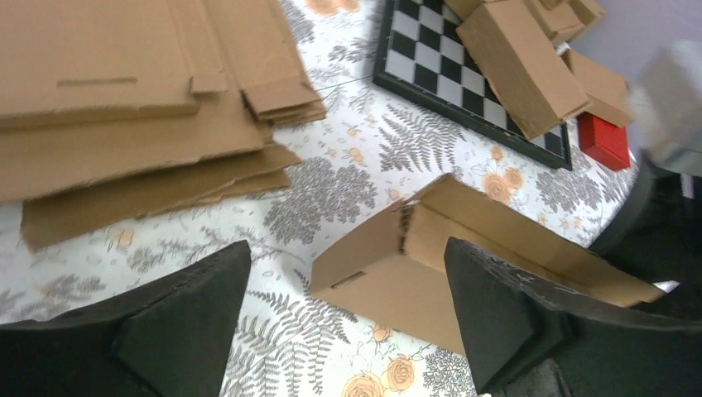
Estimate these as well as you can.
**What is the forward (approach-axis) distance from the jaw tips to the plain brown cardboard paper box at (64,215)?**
5.1cm

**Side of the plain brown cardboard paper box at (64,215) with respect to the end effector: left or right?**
left

